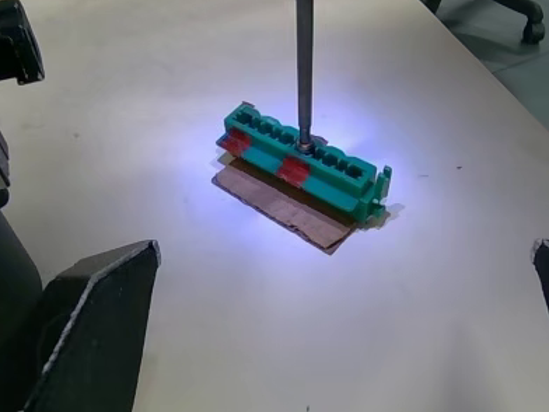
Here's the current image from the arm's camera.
If I'm looking through this camera, how far away is the small green block? A rough figure will do. If it isn't there, say "skip".
15 cm
In the actual world, the point at (447, 74) is how far from the point at (109, 147)? A rough figure will do.
11 cm
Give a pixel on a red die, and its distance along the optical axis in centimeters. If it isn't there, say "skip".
skip
